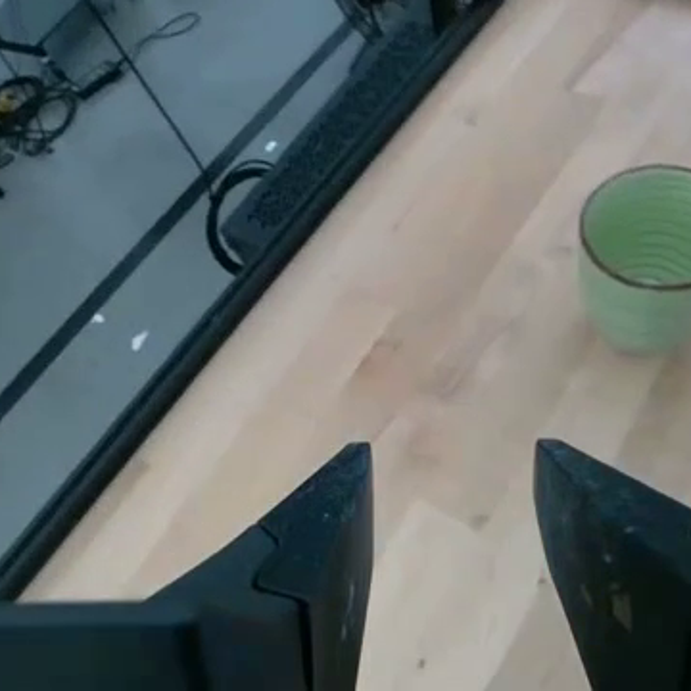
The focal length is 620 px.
<question>is the cup left of the jaws
Yes or no?</question>
<answer>No</answer>
<question>How far does the hand have to reach forward to get level with the cup (cm)? Round it. Say it as you would aloud.</question>
<answer>Twenty-eight centimetres</answer>
